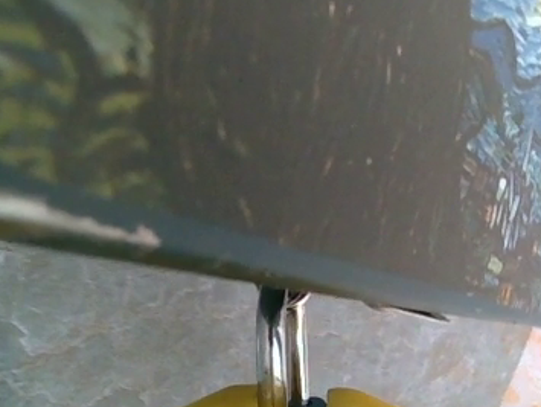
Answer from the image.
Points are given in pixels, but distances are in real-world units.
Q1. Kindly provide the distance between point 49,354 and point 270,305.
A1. About 94 mm

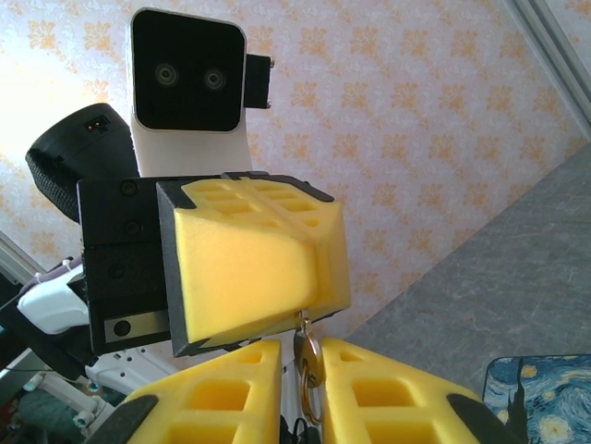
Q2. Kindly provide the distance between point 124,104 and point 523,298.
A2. About 721 mm

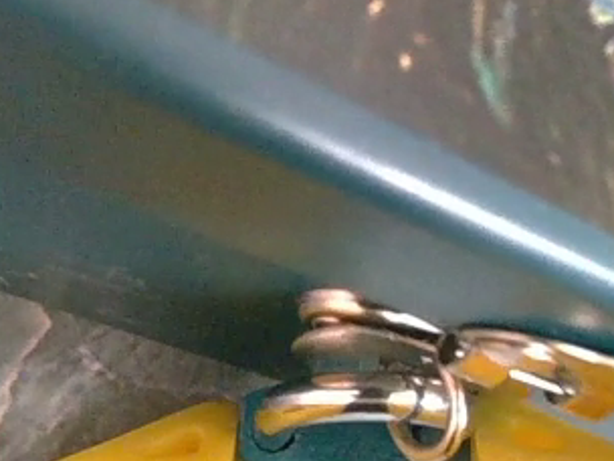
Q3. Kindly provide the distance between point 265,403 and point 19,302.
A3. About 36 mm

